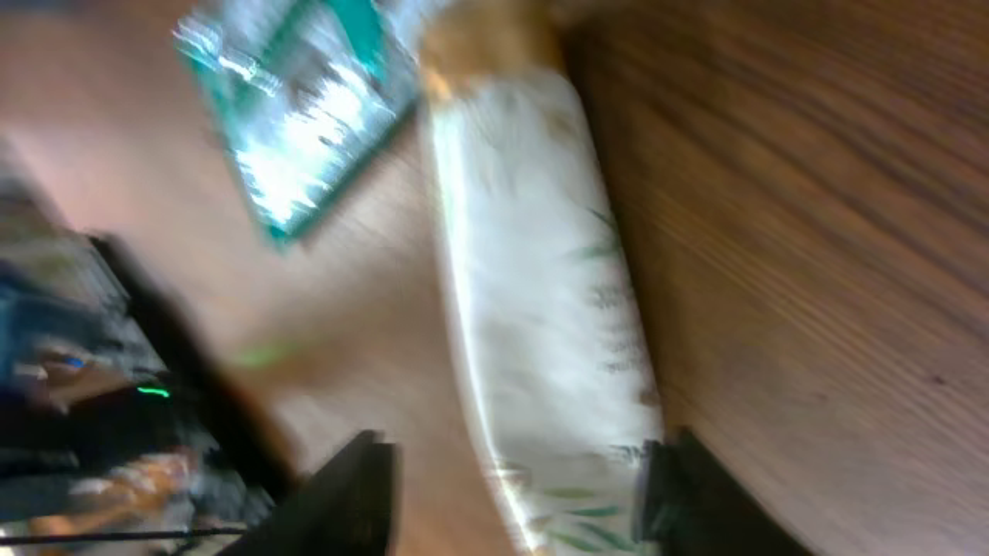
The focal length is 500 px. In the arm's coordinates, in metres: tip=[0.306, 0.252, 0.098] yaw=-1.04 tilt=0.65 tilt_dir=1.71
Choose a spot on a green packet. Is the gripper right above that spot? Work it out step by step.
Green packet: pixel (303, 64)
Where the gripper would land: (658, 329)
Gap right in the picture: about -0.170 m
Gap up in the picture: about 0.106 m
Picture right, in the arm's axes = (cos(yaw), sin(yaw)) = (cos(-1.04), sin(-1.04)) = (0.506, -0.862)
Picture up, in the arm's axes = (-sin(yaw), cos(yaw)) = (0.862, 0.506)
Move = gap right * picture right + gap up * picture up = -0.170 * (0.506, -0.862) + 0.106 * (0.862, 0.506) = (0.005, 0.200) m
Goal = tip + move = (0.306, 0.252) + (0.005, 0.200) = (0.311, 0.452) m
Distance to move = sqrt(0.005^2 + 0.200^2) = 0.200 m
Lined up (within 0.02 m)? 0.200 >= 0.02, so no
